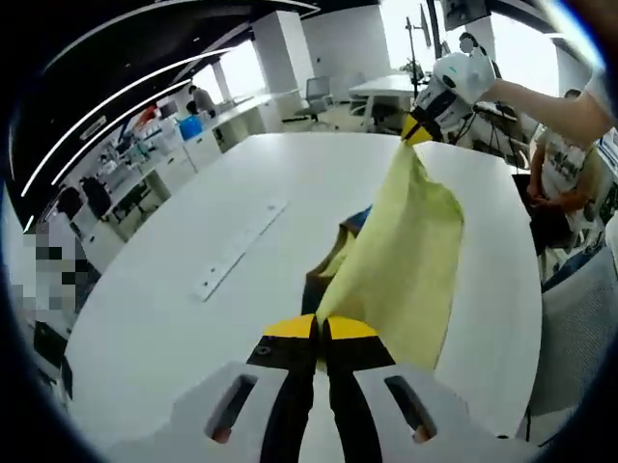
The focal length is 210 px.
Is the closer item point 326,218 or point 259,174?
point 326,218

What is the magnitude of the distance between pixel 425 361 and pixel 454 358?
45 mm

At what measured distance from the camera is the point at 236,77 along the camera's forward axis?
159.88 inches

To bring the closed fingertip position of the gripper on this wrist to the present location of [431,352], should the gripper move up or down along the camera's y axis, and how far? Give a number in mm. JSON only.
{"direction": "down", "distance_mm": 103}

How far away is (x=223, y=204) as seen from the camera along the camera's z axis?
1.772 ft

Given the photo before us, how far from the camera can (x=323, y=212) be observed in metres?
0.426

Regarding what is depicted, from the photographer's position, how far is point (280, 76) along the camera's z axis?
10.884ft

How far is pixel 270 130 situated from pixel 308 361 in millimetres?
3086

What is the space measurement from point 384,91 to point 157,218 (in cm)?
208.5

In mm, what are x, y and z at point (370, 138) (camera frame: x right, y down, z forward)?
(187, -323, 660)

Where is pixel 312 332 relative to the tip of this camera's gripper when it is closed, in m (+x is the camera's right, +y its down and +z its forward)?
(0.000, 0.003, -0.028)

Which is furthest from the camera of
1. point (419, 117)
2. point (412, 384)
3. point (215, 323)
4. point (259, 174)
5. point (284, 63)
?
point (284, 63)

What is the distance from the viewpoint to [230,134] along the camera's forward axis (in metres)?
2.896

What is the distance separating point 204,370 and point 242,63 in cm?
597.0

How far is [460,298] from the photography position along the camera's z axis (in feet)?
0.767

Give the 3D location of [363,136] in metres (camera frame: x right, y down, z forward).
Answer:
(0.168, -0.340, 0.683)

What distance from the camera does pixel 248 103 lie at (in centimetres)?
286.0

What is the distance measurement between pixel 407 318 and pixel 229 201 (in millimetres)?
525

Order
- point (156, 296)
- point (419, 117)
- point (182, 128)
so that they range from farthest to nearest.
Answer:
point (182, 128) → point (156, 296) → point (419, 117)

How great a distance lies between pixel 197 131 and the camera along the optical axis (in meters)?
1.905

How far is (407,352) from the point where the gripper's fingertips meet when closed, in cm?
15.9

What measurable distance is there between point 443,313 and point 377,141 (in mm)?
587

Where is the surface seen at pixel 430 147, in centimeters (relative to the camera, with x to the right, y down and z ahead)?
(36.6, -26.8, 55.6)

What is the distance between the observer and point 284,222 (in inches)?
16.94

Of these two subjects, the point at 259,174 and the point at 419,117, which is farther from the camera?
the point at 259,174

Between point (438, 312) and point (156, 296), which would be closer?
point (438, 312)

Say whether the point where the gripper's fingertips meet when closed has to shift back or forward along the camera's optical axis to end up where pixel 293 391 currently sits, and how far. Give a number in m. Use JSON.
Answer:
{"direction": "back", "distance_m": 0.071}
